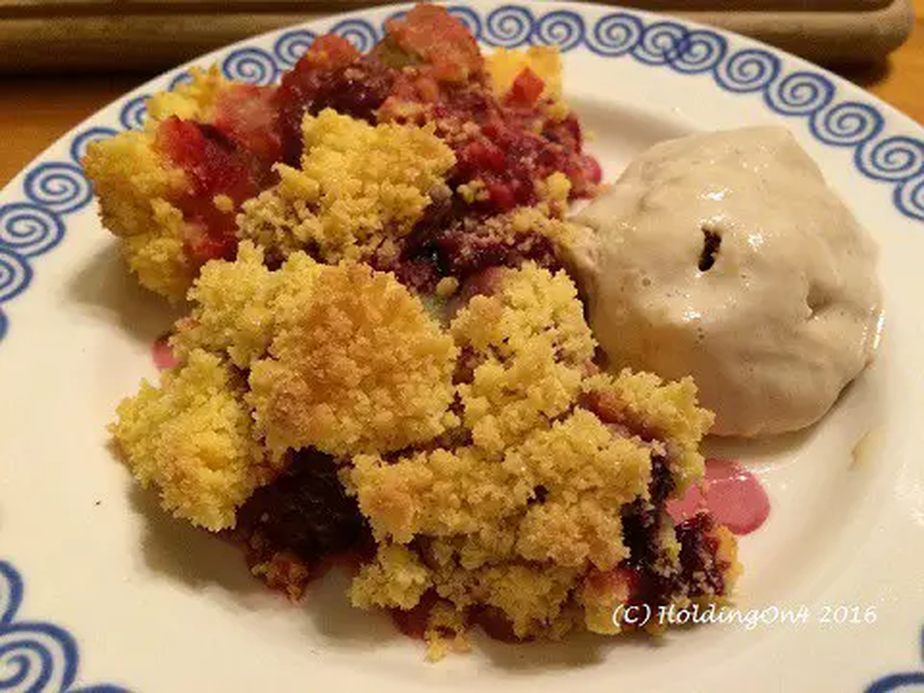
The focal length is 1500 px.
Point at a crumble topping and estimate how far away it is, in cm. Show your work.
Pixel: (349, 189)
Edges: (241, 235), (445, 145)
Apparent size = √((445 − 241)² + (235 − 145)²) = 223 px
Physical size ≈ 4.6 cm
Depth = focal length × physical size ÷ apparent size = 1500 × 4.6 ÷ 223 = 30.9 cm
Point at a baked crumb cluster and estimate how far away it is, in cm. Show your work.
Pixel: (432, 439)
Edges: (172, 370), (732, 543)
Apparent size = √((732 − 172)² + (543 − 370)²) = 586 px
Physical size ≈ 10.8 cm
Depth = focal length × physical size ÷ apparent size = 1500 × 10.8 ÷ 586 = 27.6 cm
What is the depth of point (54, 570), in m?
0.279
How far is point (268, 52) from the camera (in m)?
0.381
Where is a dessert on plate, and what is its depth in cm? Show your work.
Pixel: (734, 278)
Edges: (618, 181), (853, 378)
Apparent size = √((853 − 618)² + (378 − 181)²) = 307 px
Physical size ≈ 6.4 cm
Depth = focal length × physical size ÷ apparent size = 1500 × 6.4 ÷ 307 = 31.3 cm
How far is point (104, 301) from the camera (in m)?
0.327
